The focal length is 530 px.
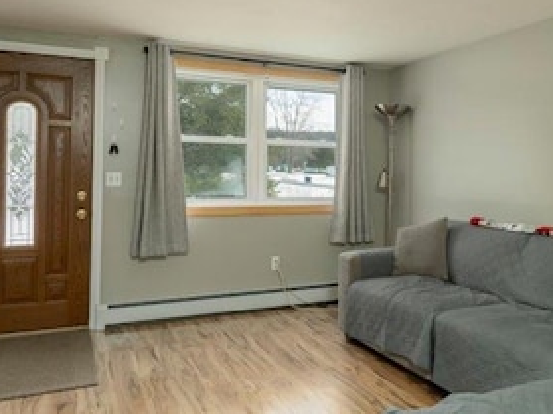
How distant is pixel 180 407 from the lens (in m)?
2.94

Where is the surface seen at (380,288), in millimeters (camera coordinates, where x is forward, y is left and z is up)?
(3459, -705, -535)

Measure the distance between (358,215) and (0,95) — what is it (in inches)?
114

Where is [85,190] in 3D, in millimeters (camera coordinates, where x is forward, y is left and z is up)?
(4275, 1371, 147)

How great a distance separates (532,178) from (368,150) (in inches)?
72.2

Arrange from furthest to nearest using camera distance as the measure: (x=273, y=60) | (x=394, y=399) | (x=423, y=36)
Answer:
(x=273, y=60) > (x=423, y=36) > (x=394, y=399)

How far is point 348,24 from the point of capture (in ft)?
11.4

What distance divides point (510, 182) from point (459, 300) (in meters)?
1.05

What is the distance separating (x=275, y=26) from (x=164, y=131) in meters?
1.24

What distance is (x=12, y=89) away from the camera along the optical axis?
4092mm

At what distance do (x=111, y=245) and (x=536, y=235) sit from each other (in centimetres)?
312

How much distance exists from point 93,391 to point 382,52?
315 centimetres

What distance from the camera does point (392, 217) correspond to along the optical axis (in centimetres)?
496

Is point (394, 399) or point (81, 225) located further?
point (81, 225)

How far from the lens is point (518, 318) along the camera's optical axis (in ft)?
8.58

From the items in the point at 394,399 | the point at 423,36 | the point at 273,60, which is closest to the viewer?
the point at 394,399

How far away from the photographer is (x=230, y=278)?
15.3 ft

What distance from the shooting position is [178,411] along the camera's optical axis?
2.89 meters

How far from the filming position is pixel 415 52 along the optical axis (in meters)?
4.23

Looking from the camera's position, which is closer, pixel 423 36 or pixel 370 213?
pixel 423 36

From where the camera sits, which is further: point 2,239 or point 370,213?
point 370,213

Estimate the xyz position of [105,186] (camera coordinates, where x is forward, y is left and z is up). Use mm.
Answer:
(4324, 1249, 179)

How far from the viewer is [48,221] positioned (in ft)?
13.9
